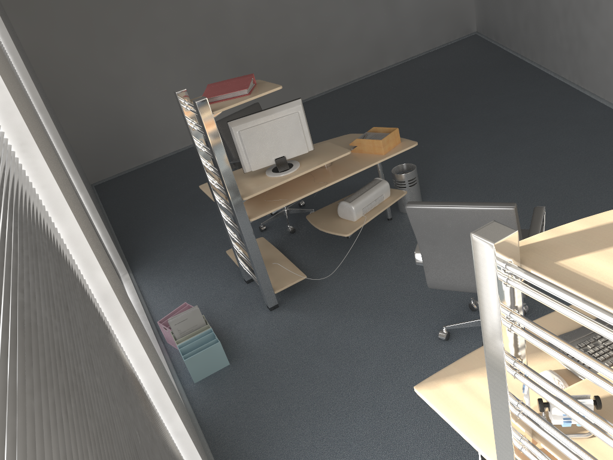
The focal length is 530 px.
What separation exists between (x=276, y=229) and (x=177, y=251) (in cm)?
97

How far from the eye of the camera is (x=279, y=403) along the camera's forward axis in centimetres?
302

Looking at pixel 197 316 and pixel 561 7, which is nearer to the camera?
pixel 197 316

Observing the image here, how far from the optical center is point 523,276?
1139mm

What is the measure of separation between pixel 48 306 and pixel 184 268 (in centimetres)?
376

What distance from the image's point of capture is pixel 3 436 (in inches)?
19.3

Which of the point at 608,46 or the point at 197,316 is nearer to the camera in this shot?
the point at 197,316

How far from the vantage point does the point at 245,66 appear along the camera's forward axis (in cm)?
778

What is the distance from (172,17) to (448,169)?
4.39 metres

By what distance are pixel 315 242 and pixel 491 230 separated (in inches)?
131

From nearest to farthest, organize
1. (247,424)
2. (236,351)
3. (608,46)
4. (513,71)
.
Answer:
(247,424) < (236,351) < (608,46) < (513,71)

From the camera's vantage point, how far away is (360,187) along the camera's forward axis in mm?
5195

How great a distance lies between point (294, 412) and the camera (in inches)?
116

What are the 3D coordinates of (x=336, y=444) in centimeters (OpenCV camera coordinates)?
(15, 109, 269)

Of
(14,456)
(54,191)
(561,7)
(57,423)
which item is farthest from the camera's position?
(561,7)

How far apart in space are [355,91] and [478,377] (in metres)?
6.81

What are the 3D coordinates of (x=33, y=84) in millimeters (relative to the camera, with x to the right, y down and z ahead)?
(-2034, -1081, 3952)

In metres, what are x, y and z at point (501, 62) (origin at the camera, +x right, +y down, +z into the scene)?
(2.78, -2.38, 7.57)

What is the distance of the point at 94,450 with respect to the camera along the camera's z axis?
80 cm

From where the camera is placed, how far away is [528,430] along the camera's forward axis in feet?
4.79

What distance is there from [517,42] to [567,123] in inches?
112

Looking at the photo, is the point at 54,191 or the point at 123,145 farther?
the point at 123,145

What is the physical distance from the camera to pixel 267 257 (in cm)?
421
